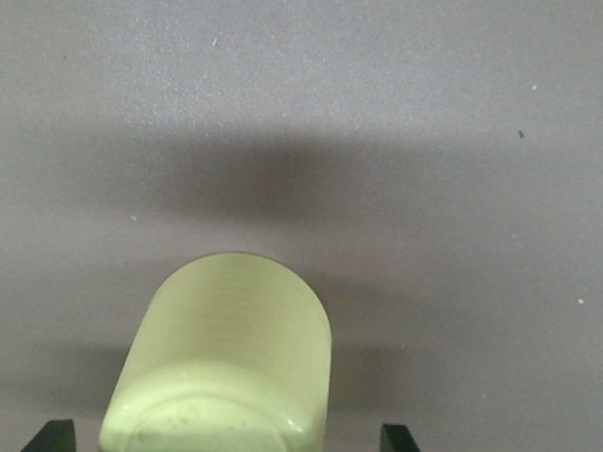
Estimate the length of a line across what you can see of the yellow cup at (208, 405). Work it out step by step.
Physical span ≈ 5.5 cm
Endpoints: (113, 395), (326, 418)
Apparent span = √((326 - 113)² + (418 - 395)²) = 214 px
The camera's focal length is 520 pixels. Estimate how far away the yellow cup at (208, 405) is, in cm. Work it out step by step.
Distance = focal length × physical span / apparent span = 520 × 5.5 / 214 = 13.4 cm
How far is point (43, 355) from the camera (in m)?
0.213
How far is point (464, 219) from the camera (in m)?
0.194
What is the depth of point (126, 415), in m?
0.126
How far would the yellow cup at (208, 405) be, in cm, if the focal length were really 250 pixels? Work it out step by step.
Distance = focal length × physical span / apparent span = 250 × 5.5 / 214 = 6.4 cm
